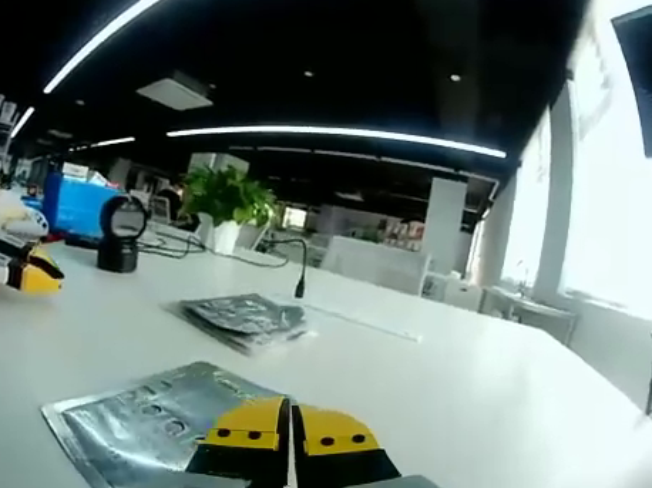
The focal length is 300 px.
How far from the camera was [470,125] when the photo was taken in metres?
3.195

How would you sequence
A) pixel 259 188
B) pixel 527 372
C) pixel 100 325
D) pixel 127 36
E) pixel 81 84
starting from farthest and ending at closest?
pixel 81 84 > pixel 127 36 > pixel 259 188 > pixel 527 372 > pixel 100 325

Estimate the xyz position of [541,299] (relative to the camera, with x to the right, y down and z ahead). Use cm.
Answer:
(163.0, 39.3, 181.5)

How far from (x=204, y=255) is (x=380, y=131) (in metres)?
3.569

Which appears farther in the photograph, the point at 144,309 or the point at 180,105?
the point at 180,105

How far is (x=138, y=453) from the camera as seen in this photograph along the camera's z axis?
0.109 meters

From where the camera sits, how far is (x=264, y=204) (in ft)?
3.441

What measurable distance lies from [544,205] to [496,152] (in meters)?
1.510

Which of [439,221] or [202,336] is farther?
[439,221]

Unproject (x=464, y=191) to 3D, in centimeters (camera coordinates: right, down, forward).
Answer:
(251.7, -96.0, 500.0)

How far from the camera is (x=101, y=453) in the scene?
0.311 feet

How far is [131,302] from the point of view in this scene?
0.322m

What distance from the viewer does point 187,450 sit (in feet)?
0.415

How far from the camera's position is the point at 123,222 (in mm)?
438

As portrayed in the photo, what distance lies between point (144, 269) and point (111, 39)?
3.546 metres

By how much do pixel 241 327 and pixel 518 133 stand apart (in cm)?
388.0

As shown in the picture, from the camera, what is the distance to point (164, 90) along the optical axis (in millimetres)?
3425
